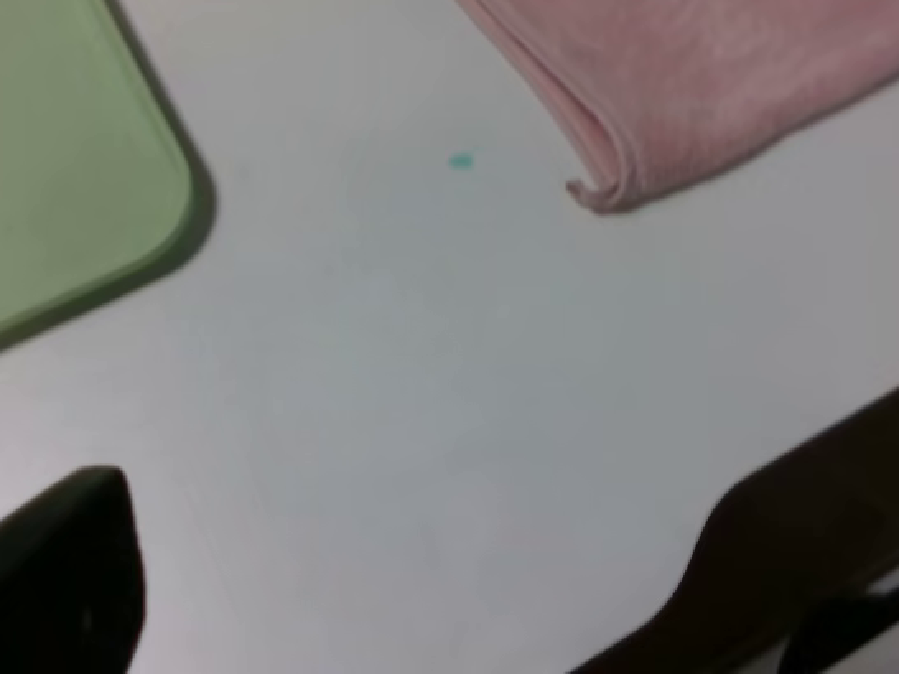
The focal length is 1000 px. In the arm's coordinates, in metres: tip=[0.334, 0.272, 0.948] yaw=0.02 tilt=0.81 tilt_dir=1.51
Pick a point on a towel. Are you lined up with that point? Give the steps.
Towel: pixel (685, 22)
Spot straight below the gripper: (458, 640)
Offset right in the image ~ 0.094 m
Offset up in the image ~ 0.243 m
Image right, in the arm's axes = (cos(yaw), sin(yaw)) = (cos(0.02), sin(0.02)) = (1.000, 0.020)
Image up, in the arm's axes = (-sin(yaw), cos(yaw)) = (-0.020, 1.000)
Move = offset right * image right + offset up * image up = 0.094 * (1.000, 0.020) + 0.243 * (-0.020, 1.000) = (0.089, 0.245) m
Target = tip + move = (0.334, 0.272) + (0.089, 0.245) = (0.423, 0.517) m
Length of the move = sqrt(0.089**2 + 0.245**2) = 0.261 m
Lined up (within 0.02 m)? 0.261 >= 0.02, so no
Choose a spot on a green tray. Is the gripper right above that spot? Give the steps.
Green tray: pixel (86, 180)
Spot straight below the gripper: (458, 640)
Offset right in the image ~ -0.140 m
Offset up in the image ~ 0.163 m
Image right, in the arm's axes = (cos(yaw), sin(yaw)) = (cos(0.02), sin(0.02)) = (1.000, 0.020)
Image up, in the arm's axes = (-sin(yaw), cos(yaw)) = (-0.020, 1.000)
Move = offset right * image right + offset up * image up = -0.140 * (1.000, 0.020) + 0.163 * (-0.020, 1.000) = (-0.143, 0.160) m
Target = tip + move = (0.334, 0.272) + (-0.143, 0.160) = (0.191, 0.432) m
Length of the move = sqrt((-0.143)**2 + 0.160**2) = 0.215 m
Lined up (within 0.02 m)? 0.215 >= 0.02, so no
